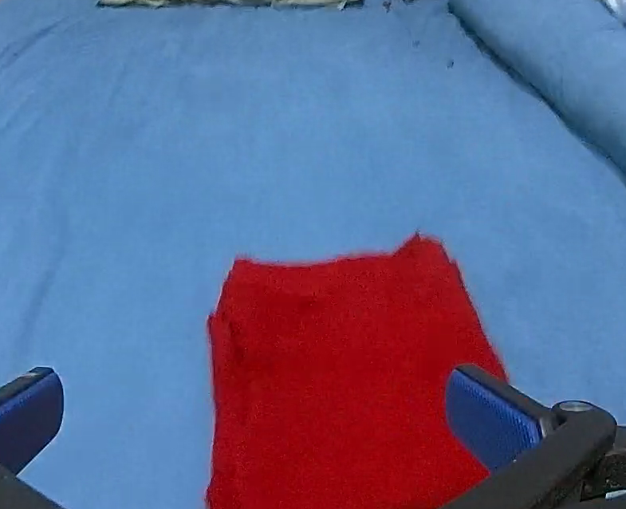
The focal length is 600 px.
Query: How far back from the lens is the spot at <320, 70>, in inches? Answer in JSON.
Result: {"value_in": 40.4}
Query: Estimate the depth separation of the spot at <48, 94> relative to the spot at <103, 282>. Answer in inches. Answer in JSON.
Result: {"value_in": 12.7}
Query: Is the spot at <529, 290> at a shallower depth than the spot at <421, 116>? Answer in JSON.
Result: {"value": true}
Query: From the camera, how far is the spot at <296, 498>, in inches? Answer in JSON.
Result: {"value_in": 14.1}
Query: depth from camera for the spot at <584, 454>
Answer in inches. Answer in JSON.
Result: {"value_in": 3.2}
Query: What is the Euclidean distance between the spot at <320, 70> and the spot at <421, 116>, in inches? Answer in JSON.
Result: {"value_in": 9.1}
